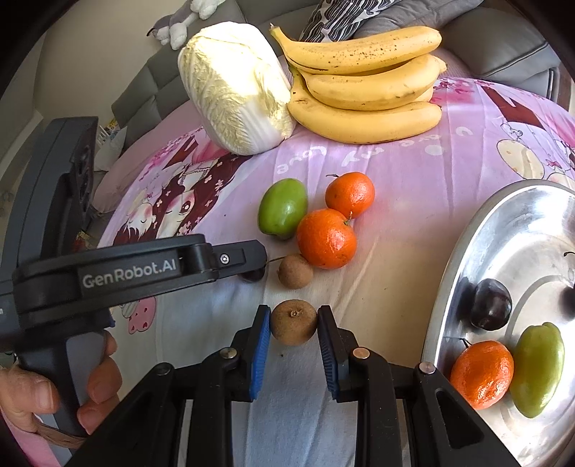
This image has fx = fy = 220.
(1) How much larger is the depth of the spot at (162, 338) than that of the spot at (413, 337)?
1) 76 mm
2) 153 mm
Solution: 1) 76 mm
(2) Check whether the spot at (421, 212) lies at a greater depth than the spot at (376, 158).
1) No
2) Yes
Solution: 1) No
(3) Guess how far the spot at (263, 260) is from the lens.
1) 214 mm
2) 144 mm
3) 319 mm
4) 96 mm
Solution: 2) 144 mm
